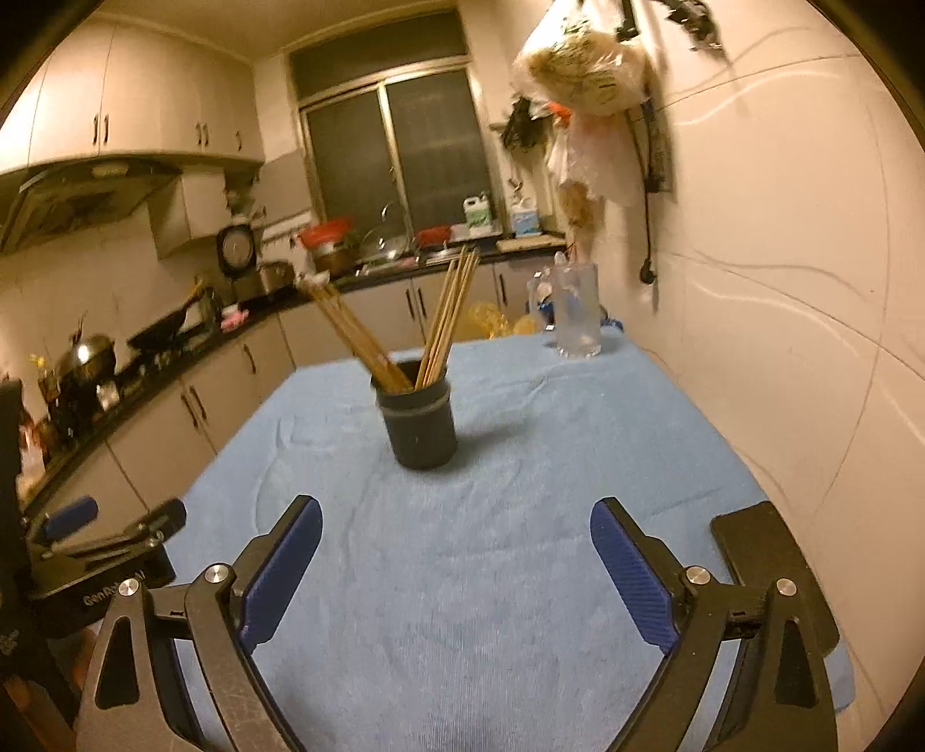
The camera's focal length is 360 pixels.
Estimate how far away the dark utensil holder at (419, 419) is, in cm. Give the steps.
Physical size ≈ 7.1 cm
Edges: (385, 426), (452, 417)
Size in the image = √((452 − 385)² + (426 − 417)²) = 68 px
Distance = focal length × physical size ÷ size in the image = 360 × 7.1 ÷ 68 = 37.6 cm
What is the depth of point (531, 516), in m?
0.30
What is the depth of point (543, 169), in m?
1.38
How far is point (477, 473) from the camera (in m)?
0.36
